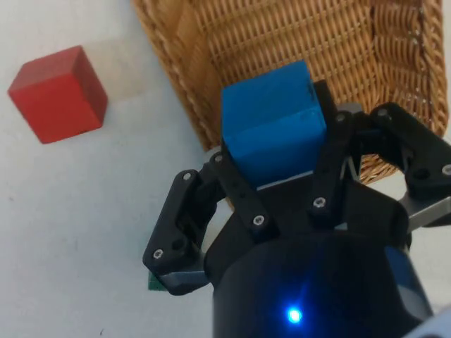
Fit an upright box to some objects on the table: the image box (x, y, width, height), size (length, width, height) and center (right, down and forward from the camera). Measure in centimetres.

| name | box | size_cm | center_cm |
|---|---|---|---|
| red cube | [8, 46, 100, 98] | [5.1, 5.0, 5.1] | [-12.6, -6.0, 33.7] |

